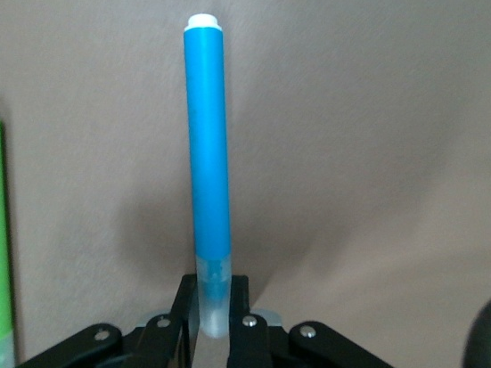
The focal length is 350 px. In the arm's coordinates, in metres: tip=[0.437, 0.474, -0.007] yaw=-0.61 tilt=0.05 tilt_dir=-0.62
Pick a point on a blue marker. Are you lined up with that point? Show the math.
Blue marker: pixel (202, 33)
Where the gripper would land: (214, 294)
Error right in the image: about -0.002 m
Error up in the image: about 0.112 m
Image right, in the arm's axes = (cos(yaw), sin(yaw)) = (cos(-0.61), sin(-0.61)) = (0.820, -0.573)
Image up, in the arm's axes = (-sin(yaw), cos(yaw)) = (0.573, 0.820)
Move = error right * image right + error up * image up = -0.002 * (0.820, -0.573) + 0.112 * (0.573, 0.820) = (0.063, 0.093) m
Target = tip + move = (0.437, 0.474) + (0.063, 0.093) = (0.500, 0.567) m
Distance to move = sqrt(0.063^2 + 0.093^2) = 0.112 m
Lined up (within 0.02 m)? 0.112 >= 0.02, so no
